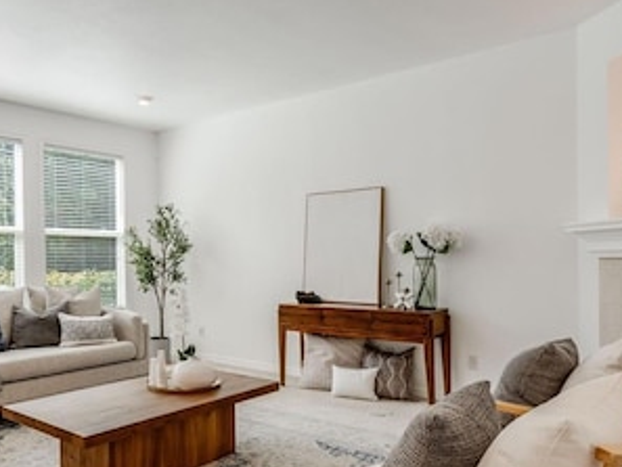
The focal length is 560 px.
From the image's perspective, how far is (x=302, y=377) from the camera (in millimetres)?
4798

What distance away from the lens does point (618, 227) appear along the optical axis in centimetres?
370

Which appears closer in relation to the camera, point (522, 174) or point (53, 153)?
point (522, 174)

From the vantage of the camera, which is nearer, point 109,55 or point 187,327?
point 109,55

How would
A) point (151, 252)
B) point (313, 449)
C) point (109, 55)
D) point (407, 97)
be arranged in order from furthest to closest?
point (151, 252), point (407, 97), point (109, 55), point (313, 449)

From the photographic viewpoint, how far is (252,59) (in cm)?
435

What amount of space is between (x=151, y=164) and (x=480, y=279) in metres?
3.82

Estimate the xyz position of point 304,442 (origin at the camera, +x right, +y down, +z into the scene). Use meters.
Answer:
(-0.06, 1.26, 3.37)

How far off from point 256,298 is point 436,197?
1992 mm

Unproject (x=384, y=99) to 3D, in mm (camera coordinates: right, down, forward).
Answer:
(559, -1112, 5025)

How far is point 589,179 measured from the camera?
13.4 feet

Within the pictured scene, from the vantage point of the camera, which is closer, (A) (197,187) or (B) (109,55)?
(B) (109,55)

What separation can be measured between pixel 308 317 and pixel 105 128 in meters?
3.08

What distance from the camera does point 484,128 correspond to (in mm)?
4593

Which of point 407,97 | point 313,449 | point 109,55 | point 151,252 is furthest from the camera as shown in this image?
point 151,252

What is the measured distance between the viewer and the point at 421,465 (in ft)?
4.25

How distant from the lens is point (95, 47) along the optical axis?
149 inches

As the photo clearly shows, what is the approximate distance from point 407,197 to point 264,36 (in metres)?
1.79

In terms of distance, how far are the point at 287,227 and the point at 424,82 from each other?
171 cm

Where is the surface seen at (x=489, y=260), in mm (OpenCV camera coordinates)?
(1270, 220, 4542)

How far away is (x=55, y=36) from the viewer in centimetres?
355

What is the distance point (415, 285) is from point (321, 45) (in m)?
2.00

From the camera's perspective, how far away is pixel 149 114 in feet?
18.7
